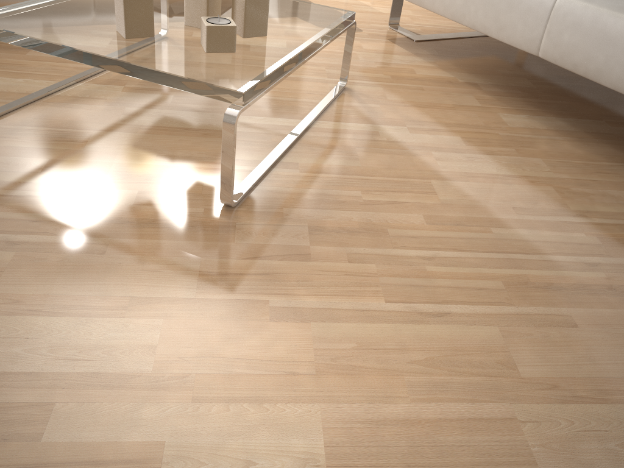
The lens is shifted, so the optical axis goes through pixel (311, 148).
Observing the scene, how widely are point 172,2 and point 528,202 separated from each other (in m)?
1.05

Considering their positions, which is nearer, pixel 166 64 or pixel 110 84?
pixel 166 64

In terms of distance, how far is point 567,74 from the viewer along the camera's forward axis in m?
2.10

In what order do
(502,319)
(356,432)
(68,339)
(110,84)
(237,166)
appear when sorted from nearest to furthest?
(356,432) → (68,339) → (502,319) → (237,166) → (110,84)

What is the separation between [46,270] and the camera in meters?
0.88

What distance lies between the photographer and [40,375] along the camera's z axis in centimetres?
71

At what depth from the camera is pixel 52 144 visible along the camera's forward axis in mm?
1224

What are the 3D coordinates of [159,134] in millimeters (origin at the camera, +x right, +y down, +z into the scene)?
(-377, -34, 1318)

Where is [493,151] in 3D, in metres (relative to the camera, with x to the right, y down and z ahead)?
(0.49, 0.01, 1.44)

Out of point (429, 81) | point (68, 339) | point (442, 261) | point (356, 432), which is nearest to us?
point (356, 432)

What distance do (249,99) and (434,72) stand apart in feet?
3.63

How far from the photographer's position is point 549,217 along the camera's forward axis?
1.19 m

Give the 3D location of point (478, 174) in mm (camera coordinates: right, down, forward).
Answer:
(413, 64, 1323)

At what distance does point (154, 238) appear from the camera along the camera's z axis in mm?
979

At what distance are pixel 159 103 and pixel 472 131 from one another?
2.92 ft

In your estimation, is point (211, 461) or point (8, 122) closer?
point (211, 461)

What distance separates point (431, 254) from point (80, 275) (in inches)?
24.8

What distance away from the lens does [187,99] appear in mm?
1516

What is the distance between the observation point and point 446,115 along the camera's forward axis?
162 centimetres

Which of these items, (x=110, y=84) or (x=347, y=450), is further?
(x=110, y=84)

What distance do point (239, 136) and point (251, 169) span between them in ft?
0.52

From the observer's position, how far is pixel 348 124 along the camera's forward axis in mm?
1491

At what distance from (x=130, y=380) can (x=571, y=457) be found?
590mm
